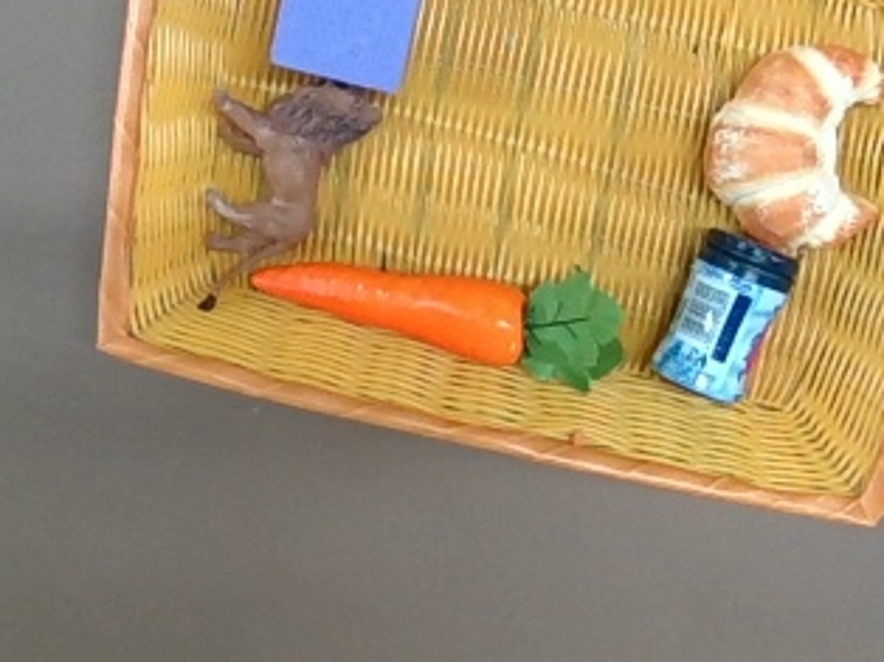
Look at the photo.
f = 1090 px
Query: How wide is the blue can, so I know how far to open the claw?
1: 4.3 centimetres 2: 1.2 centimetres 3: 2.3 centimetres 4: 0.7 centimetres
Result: 1
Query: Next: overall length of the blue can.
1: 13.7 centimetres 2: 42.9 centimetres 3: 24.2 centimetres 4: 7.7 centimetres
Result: 4
